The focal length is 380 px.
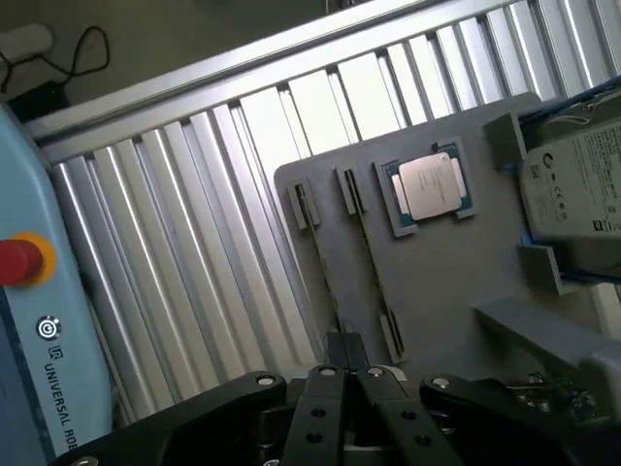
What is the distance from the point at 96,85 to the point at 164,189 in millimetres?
1042

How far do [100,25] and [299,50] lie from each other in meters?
1.115

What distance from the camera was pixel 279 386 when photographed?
102 mm

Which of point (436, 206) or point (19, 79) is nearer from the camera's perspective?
point (436, 206)

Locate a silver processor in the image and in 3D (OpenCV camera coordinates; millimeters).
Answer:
(428, 188), at (85, -35, 273)

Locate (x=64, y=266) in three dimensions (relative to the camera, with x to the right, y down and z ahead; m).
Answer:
(-0.174, 0.020, 0.269)

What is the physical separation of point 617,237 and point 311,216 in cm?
17.7

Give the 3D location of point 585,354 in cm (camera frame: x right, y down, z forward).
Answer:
(12.4, 5.3, 16.9)

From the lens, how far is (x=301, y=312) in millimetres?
302

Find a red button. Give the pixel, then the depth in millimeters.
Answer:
[18,256], 249 millimeters

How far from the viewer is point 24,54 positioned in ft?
3.612

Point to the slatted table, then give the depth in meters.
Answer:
[194,243], 0.302 meters

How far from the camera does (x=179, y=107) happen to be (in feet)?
0.972

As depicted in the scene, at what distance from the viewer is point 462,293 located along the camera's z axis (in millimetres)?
290

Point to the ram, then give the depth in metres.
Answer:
(372, 267), 0.289 metres

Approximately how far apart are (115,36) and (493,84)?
46.29 inches

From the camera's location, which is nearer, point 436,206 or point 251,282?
point 436,206

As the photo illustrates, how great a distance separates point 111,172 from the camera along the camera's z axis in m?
0.301

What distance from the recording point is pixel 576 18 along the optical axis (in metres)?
0.289

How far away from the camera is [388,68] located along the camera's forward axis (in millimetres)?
295

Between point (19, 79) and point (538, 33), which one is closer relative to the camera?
point (538, 33)
